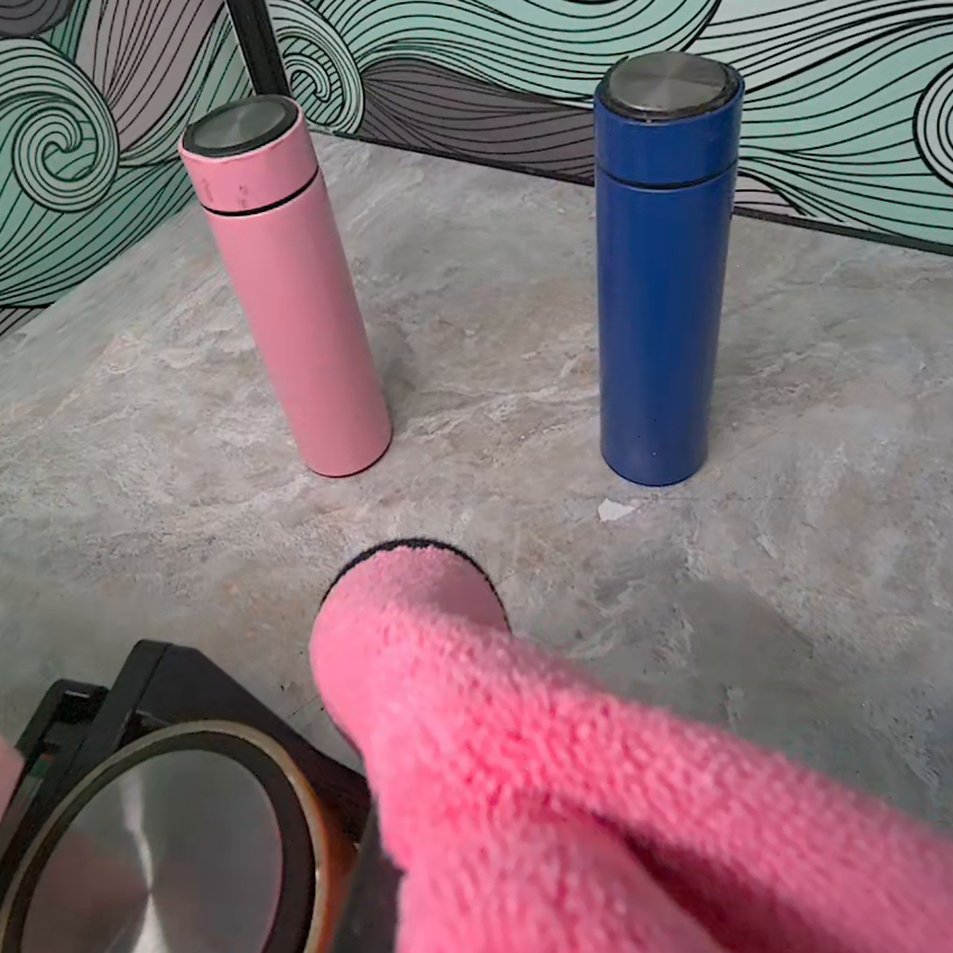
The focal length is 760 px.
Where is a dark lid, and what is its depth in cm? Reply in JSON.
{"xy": [656, 89], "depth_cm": 33.1}
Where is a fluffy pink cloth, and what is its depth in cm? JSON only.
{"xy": [664, 901], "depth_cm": 6.1}
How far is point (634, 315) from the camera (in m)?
0.383
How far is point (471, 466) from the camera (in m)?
0.499
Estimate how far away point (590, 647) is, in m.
0.398
